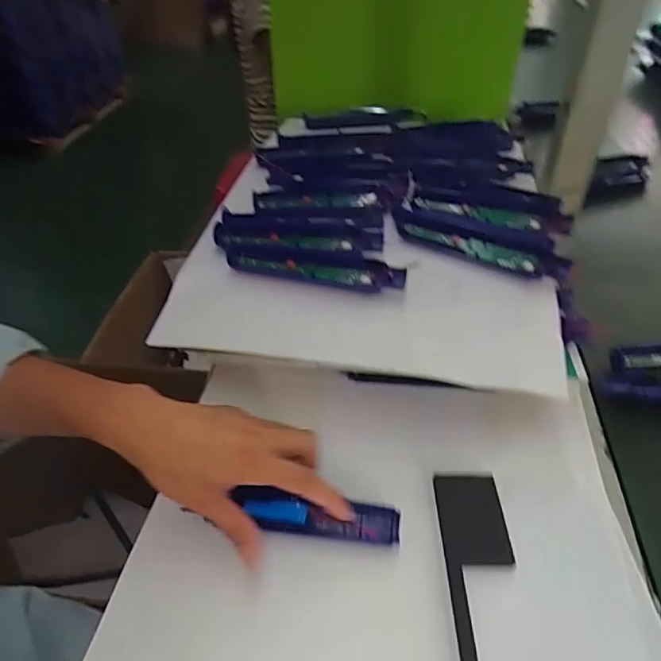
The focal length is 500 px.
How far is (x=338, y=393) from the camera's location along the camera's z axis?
0.51m

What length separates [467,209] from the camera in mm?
566

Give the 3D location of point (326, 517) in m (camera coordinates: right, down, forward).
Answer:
(-0.003, 0.147, 0.394)

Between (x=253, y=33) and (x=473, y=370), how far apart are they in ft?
3.66

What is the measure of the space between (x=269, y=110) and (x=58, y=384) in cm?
109.4

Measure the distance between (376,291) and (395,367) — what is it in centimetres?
7.9

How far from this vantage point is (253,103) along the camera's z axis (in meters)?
1.39

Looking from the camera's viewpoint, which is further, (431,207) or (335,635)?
(431,207)

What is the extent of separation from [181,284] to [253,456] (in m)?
0.22

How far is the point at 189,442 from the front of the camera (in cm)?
34.4

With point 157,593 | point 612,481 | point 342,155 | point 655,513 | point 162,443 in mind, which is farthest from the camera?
point 342,155

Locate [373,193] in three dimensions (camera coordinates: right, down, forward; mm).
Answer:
(51, -162, 593)

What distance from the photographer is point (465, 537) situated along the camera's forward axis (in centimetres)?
39.0

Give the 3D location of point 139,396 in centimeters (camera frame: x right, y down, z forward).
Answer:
(-13.9, 4.8, 36.6)

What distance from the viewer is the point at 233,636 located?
37.1 centimetres

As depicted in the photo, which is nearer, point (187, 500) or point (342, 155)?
point (187, 500)

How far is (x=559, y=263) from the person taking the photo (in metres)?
0.49

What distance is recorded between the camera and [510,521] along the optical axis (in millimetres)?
394

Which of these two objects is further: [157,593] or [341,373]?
[341,373]

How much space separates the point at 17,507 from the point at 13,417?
87.4 cm

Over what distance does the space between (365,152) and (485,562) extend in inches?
19.89

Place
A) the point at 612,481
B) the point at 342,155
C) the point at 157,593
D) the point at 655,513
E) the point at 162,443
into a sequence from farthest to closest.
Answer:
the point at 342,155 → the point at 655,513 → the point at 612,481 → the point at 157,593 → the point at 162,443

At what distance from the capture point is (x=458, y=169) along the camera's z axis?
0.64m
